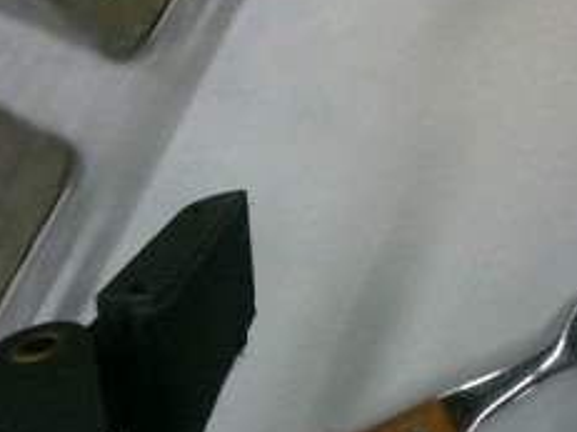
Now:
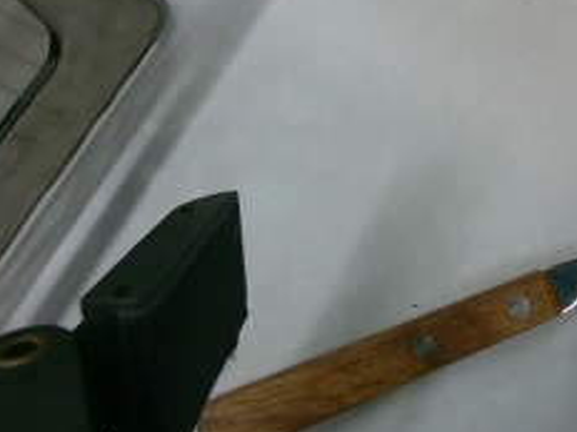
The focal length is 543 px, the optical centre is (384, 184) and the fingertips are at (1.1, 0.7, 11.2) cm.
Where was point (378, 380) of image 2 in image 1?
out of view
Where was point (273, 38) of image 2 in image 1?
[179, 173]
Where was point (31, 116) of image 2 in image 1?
out of view
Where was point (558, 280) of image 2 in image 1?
[455, 407]
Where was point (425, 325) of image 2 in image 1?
out of view
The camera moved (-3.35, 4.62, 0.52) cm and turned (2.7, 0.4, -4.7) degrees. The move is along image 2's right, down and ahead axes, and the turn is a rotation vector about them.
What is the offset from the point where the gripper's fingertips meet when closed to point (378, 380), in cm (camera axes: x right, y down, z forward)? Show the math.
Match in image 1: out of view, so can't triangulate
Depth by eye ≈ 13.8 cm
Right of the camera = (x - centre x) * depth / focal length = (378 - 384) * 13.8 / 543 = -0.2 cm
Down from the camera = (y - centre y) * depth / focal length = (380 - 184) * 13.8 / 543 = 5.0 cm
From the fingertips = (right, down, depth) - fingertips = (-0.2, 5.0, 13.8) - (1.1, 0.7, 11.2) = (-1.3, 4.3, 2.6) cm
If I closed now, would that point be between the fingertips? no
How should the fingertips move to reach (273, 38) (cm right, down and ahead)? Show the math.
Match in image 1: (179, 173)
Lens distortion: small
With the camera's turn undone = (179, 173) rotated by (-2.7, -0.4, 4.7) degrees = (175, 182)
Disparity in y = 182 - 38 = 144 px
Pixels from centre = 182 - 184 = -2 px
Depth = (focal length * move down - pixels from centre * move ahead) / disparity = (543 * 4.62 - (-2) * 0.52) / 144 = (2508.66 - (-1.04)) / 144 = 2509.7 / 144 = 17.4 cm
Right of the camera = (x - centre x) * depth / focal length = (273 - 384) * 17.4 / 543 = -3.6 cm
Down from the camera = (y - centre y) * depth / focal length = (38 - 184) * 17.4 / 543 = -4.7 cm
From the fingertips = (right, down, depth) - fingertips = (-3.6, -4.7, 17.4) - (1.1, 0.7, 11.2) = (-4.7, -5.4, 6.2) cm
If I closed now, would that point be between the fingertips? no
